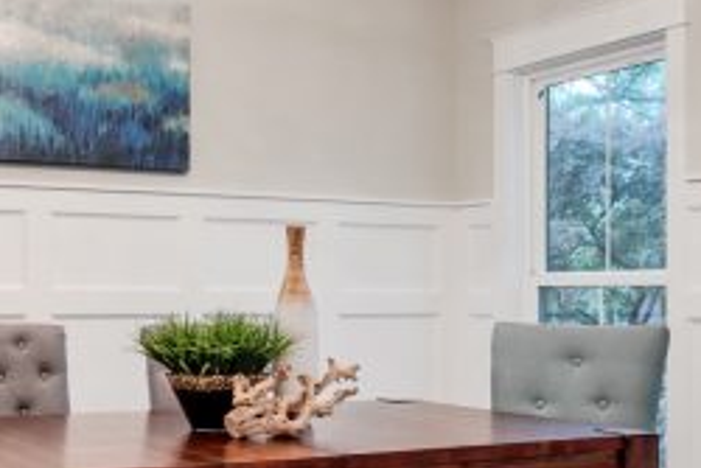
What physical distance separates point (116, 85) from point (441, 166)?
1599mm

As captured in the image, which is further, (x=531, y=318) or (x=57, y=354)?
(x=531, y=318)

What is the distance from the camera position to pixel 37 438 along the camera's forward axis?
7.94ft

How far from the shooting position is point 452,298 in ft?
17.1

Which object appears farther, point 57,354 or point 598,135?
point 598,135

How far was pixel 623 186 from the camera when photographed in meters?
4.59

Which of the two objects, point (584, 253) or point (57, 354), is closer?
point (57, 354)

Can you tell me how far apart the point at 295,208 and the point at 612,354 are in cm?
192

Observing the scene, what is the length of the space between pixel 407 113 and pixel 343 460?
10.3 ft

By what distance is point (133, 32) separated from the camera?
4426mm

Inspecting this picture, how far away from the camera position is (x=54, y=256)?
14.0ft

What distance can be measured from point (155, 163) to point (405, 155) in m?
1.22

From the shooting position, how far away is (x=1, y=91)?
13.6ft

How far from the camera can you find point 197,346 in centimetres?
248

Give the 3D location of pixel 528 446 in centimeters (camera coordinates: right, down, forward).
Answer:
(37, 45, 247)

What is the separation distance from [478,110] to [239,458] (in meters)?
3.28

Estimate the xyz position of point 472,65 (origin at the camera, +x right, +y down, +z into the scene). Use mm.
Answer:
(537, -749, 5231)

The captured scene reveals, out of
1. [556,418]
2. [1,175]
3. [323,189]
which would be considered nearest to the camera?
[556,418]

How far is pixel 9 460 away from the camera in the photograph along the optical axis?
207 centimetres

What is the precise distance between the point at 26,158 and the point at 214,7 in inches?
40.3

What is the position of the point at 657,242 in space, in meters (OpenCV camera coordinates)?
(1.13, 0.03, 4.40)

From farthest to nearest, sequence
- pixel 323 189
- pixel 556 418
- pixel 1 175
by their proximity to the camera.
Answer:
pixel 323 189, pixel 1 175, pixel 556 418

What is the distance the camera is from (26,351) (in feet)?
10.6
